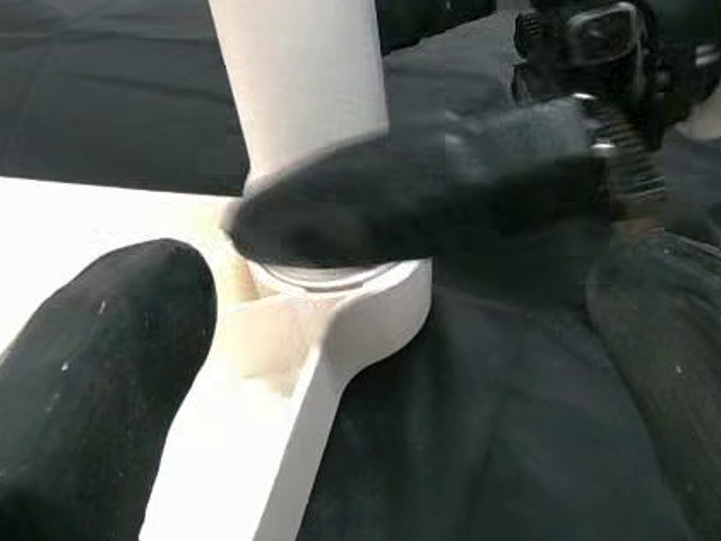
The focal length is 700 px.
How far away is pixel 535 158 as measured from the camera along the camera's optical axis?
121mm

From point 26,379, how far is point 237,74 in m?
0.115

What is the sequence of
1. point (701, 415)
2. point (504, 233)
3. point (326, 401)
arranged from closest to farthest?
point (701, 415) → point (504, 233) → point (326, 401)

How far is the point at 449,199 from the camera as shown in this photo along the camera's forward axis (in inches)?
4.70

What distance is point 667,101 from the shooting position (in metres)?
0.138

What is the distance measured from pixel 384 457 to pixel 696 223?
0.140 m

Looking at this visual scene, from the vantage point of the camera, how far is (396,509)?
0.187 metres

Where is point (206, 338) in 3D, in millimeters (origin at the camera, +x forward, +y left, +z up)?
(99, 22, -9)

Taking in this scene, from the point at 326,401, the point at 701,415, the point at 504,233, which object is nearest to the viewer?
the point at 701,415

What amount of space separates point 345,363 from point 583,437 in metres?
0.068

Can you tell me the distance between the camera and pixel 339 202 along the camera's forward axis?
12.5 cm

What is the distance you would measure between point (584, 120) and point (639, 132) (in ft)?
0.076

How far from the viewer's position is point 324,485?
0.194 m

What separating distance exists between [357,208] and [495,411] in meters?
0.103

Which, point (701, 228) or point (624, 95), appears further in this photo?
point (701, 228)

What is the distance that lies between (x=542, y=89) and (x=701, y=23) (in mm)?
34

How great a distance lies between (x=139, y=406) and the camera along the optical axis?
0.074 m

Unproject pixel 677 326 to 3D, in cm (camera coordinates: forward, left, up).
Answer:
(7.6, -3.4, -0.6)

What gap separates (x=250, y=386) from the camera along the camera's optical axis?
8.10 inches

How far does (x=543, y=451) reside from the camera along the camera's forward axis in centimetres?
19.3

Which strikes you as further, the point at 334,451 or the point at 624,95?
the point at 334,451

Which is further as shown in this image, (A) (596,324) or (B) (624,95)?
(B) (624,95)

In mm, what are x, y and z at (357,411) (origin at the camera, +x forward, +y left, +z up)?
(210, 1, -42)
